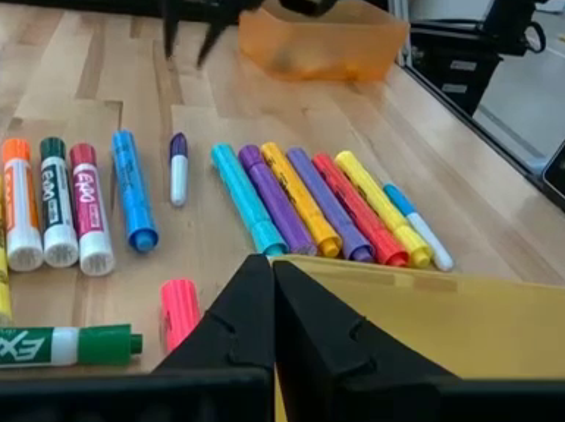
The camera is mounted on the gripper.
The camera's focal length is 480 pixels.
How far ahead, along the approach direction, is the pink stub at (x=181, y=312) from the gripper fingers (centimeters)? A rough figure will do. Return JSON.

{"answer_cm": 10}

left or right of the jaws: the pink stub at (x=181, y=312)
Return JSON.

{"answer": "left"}

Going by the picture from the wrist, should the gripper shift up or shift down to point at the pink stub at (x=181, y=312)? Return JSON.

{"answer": "down"}

